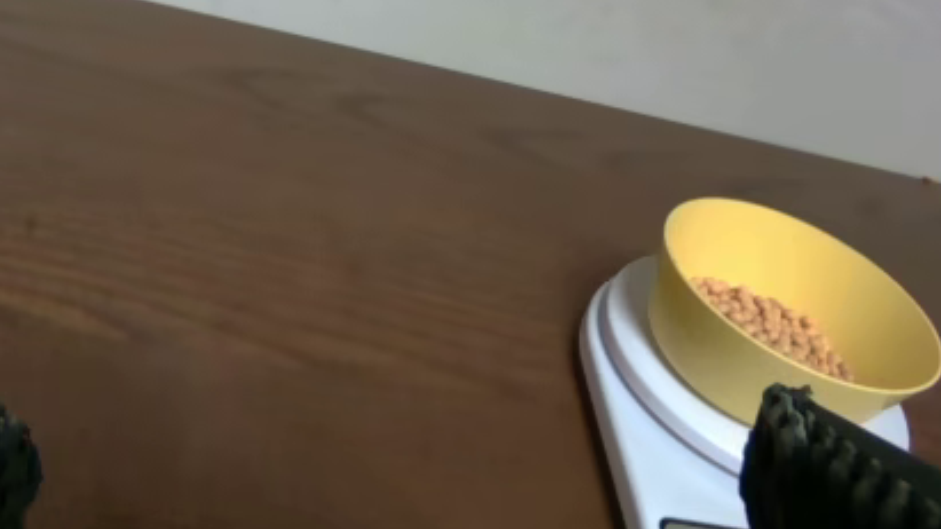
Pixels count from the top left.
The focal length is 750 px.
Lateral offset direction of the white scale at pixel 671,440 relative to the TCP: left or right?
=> right
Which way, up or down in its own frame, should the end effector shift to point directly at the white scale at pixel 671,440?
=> down
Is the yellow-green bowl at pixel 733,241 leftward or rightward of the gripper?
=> right
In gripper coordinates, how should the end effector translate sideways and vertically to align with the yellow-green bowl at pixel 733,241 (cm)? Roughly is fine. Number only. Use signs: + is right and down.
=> [17, 12]
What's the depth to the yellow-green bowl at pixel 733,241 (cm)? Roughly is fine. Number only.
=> 37
